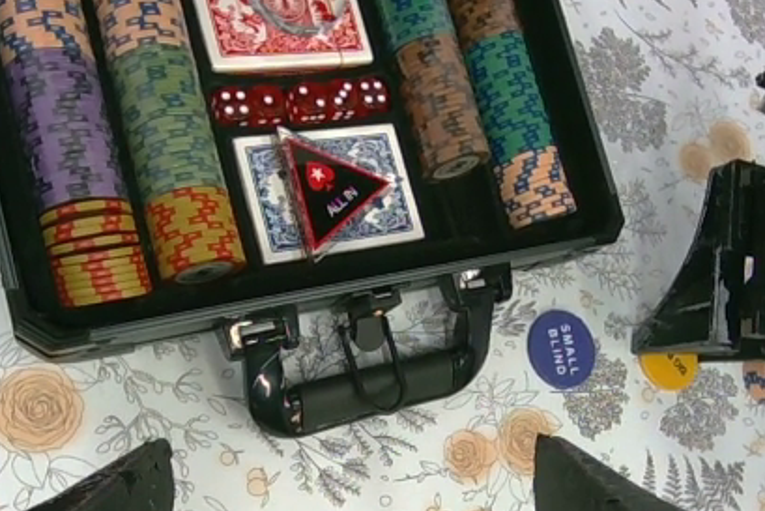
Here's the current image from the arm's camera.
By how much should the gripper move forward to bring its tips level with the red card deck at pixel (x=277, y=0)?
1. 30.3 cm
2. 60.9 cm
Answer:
1.
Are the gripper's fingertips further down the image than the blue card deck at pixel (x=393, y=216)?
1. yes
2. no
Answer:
1.
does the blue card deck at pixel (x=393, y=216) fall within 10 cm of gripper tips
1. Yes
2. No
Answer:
2.
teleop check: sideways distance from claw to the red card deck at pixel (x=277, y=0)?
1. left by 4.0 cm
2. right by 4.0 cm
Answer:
1.
